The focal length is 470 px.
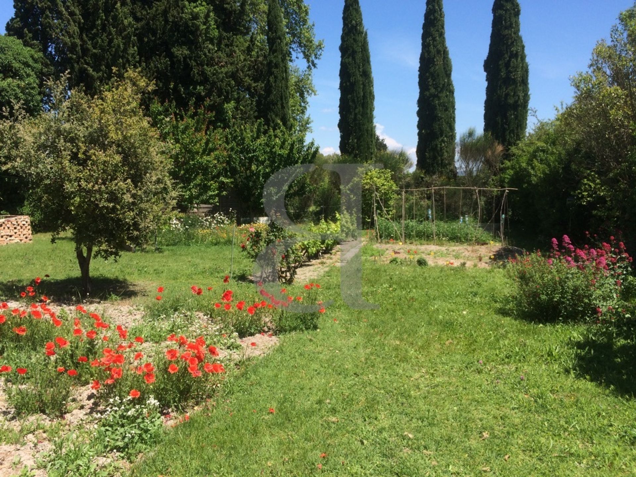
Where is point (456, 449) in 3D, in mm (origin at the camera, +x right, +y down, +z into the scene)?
(978, 1489, 3348)

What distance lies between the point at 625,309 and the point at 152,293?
6.91 meters

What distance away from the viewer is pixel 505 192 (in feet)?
46.1

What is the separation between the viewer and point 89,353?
4531mm

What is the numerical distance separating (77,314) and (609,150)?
1082cm

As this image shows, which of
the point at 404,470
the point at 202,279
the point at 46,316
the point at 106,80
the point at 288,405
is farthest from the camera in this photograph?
the point at 106,80

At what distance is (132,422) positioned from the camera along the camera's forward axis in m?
3.47

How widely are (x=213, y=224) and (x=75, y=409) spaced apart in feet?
41.9

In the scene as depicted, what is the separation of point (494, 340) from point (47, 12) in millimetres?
19591

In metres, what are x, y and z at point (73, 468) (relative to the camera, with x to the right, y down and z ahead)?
(-1.52, 1.43, 2.94)

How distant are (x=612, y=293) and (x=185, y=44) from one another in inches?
708

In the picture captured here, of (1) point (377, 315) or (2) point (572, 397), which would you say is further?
(1) point (377, 315)

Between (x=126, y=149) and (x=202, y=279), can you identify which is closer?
(x=126, y=149)

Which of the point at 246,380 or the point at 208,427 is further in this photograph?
the point at 246,380

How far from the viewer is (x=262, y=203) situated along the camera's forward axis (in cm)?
1898

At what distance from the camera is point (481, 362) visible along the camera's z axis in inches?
192

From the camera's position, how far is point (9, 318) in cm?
531

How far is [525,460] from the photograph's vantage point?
3205 mm

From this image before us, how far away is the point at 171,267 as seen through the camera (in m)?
10.6

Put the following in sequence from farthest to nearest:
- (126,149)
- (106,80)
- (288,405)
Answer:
(106,80) > (126,149) > (288,405)

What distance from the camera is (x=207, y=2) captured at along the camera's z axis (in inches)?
806

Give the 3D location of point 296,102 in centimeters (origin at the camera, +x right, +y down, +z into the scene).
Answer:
(-118, -737, 2566)

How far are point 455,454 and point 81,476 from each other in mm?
2429
